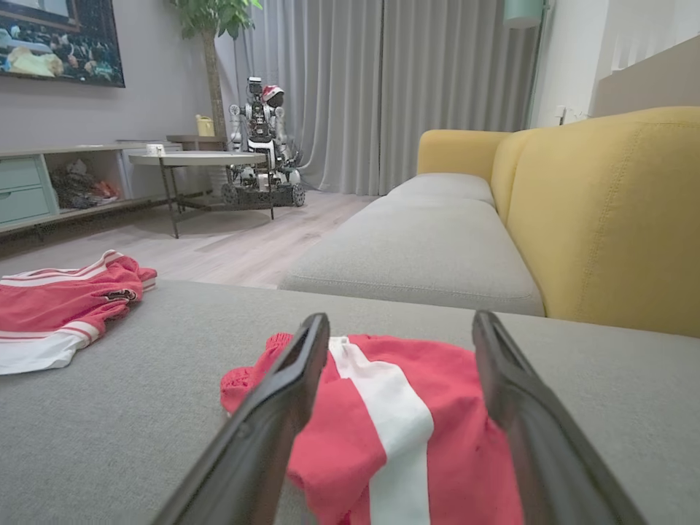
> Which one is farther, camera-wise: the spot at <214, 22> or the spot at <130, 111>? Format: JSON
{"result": "spot at <214, 22>"}
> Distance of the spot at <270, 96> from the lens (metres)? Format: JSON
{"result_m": 3.20}
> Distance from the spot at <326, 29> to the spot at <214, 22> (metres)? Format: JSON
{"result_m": 1.01}
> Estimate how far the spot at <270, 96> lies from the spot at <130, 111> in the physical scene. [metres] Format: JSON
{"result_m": 1.05}
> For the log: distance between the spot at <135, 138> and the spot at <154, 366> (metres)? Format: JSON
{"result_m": 3.05}
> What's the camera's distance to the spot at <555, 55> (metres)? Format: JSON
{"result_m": 2.27}
